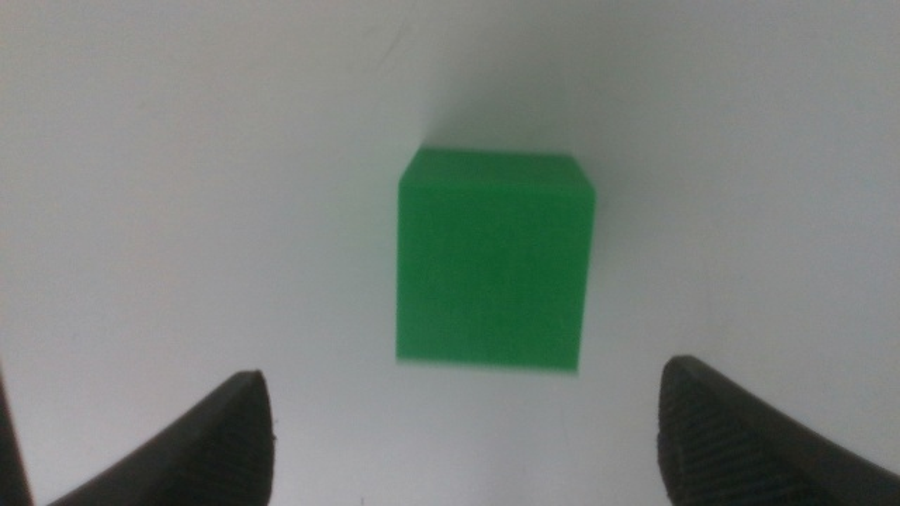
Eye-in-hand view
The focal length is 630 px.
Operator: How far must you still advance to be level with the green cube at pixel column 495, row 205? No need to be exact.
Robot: 5 centimeters or so.
